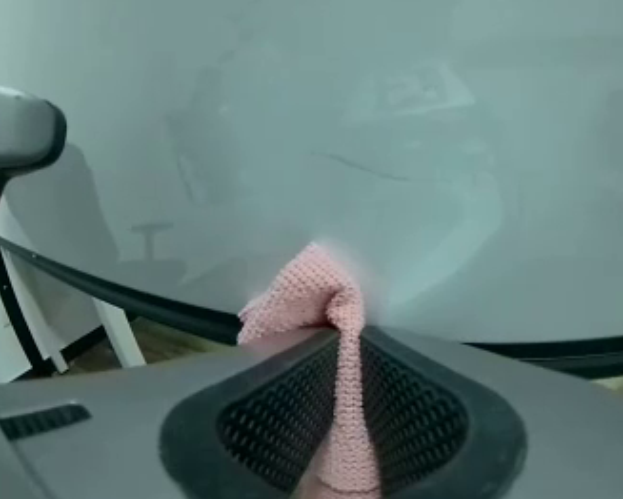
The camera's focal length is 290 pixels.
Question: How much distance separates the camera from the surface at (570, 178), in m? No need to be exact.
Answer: It's roughly 0.08 metres from the lens.

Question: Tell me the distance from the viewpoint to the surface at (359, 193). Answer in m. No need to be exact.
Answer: 0.11 metres.

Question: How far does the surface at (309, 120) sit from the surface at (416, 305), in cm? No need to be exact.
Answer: Looks like 9 centimetres.

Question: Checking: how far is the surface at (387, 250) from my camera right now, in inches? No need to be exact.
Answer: Roughly 4 inches.

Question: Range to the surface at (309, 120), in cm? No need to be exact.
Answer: 11 centimetres, roughly.

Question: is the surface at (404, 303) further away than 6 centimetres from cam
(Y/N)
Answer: Y

